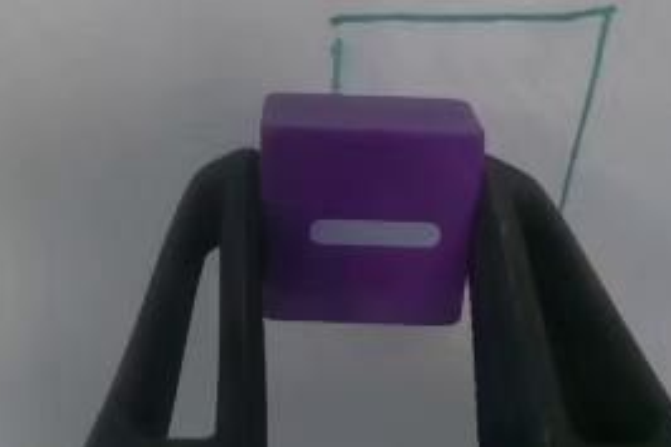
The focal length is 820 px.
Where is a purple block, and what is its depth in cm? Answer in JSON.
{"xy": [372, 157], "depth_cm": 10.9}
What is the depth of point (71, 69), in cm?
13.8
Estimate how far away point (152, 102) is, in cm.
14.1
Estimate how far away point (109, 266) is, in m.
0.156
